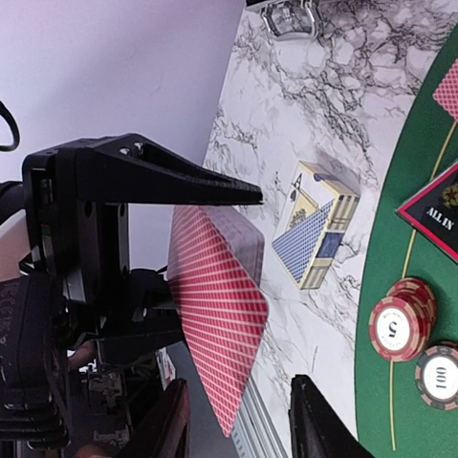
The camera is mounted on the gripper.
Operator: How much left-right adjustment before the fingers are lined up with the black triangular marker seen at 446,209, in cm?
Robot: right by 11.4 centimetres
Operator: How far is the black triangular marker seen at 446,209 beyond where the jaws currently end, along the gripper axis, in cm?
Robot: roughly 8.1 centimetres
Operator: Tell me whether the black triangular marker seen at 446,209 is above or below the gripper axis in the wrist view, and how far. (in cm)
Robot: up by 2.7 centimetres
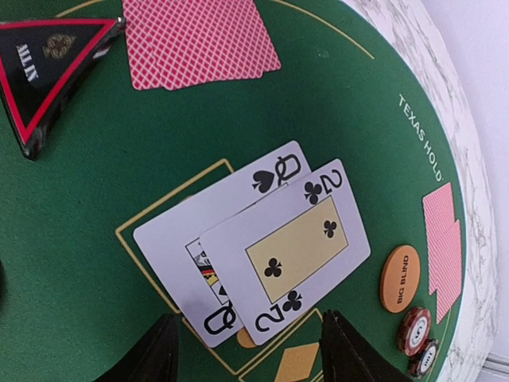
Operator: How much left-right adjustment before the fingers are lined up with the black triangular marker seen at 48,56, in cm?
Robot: left by 7.7 centimetres
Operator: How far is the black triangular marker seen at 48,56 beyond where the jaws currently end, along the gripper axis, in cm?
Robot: roughly 3.1 centimetres
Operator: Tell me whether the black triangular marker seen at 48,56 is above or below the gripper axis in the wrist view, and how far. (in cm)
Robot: up by 10.0 centimetres
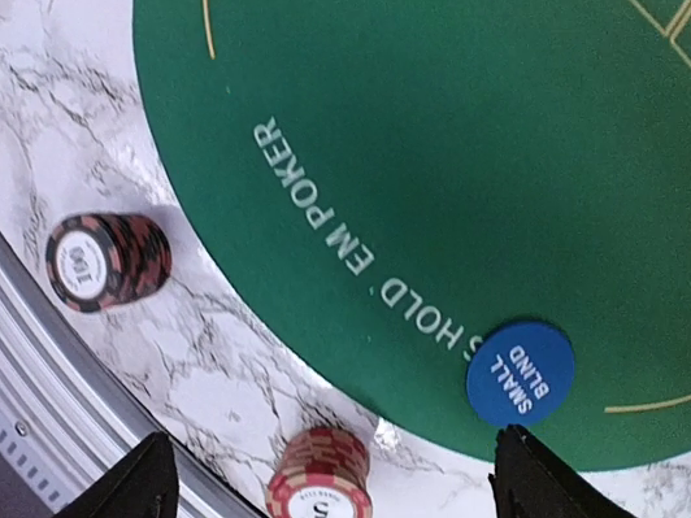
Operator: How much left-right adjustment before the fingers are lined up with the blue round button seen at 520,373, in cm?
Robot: right by 7.7 centimetres
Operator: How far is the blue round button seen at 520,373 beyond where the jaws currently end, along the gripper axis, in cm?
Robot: roughly 6.5 centimetres
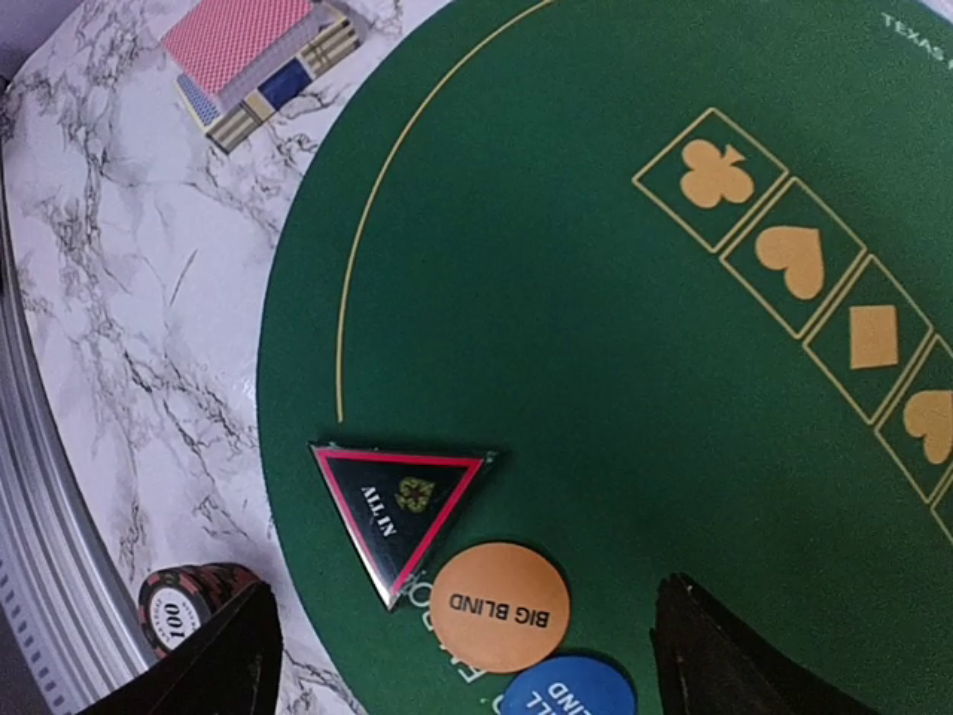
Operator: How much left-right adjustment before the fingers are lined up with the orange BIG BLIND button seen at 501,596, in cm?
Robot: right by 1.2 centimetres
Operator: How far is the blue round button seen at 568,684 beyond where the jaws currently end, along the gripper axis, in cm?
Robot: roughly 2.5 centimetres
